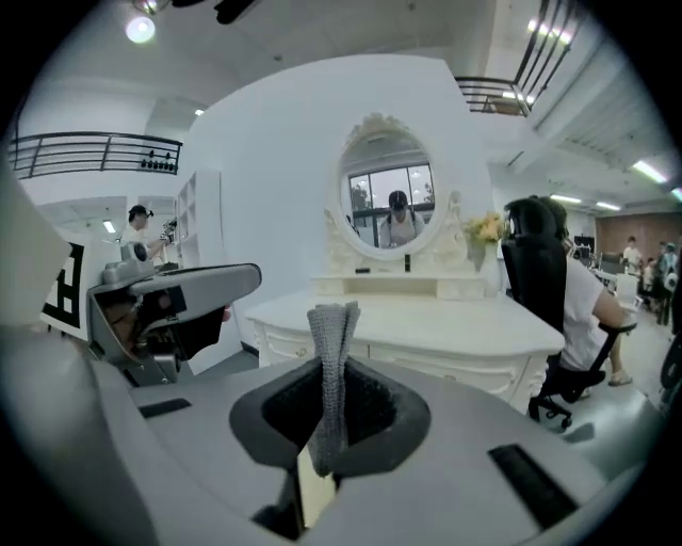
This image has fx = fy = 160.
**From where this photo was taken, how far away is the point at <263, 352>?
A: 1.664 metres B: 2.818 metres C: 0.983 metres D: 0.580 metres**
D

**Depth estimate for the point at <220, 156>, please.
A: 2.496 metres B: 5.168 metres C: 1.206 metres**
C

**What depth would a depth sensor at the camera report for the point at <194, 218>?
A: 1.094 metres B: 0.685 metres C: 1.748 metres**
A

**Q: distance between the point at <220, 156> and the grey knitted cloth located at <331, 369>?
A: 1.083 metres B: 2.095 metres**
B

